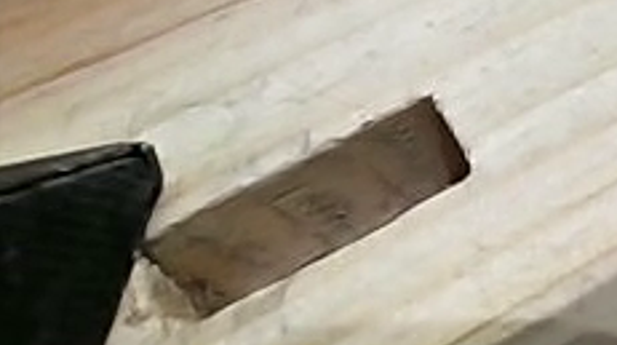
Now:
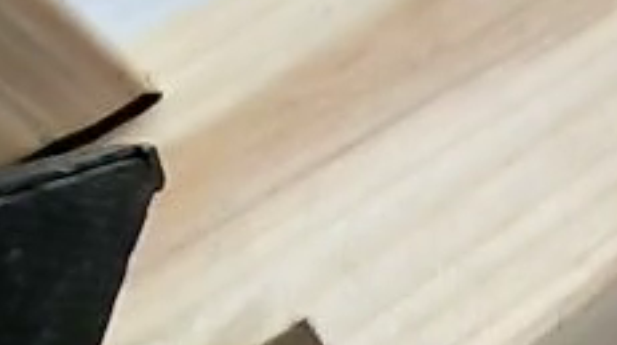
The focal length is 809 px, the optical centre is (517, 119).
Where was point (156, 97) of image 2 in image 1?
out of view
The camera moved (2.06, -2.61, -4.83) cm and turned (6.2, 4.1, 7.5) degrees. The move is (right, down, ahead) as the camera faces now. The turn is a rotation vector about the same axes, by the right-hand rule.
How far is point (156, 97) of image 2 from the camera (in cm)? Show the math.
Same point in image 1: out of view, so can't triangulate
Depth ≈ 20.2 cm
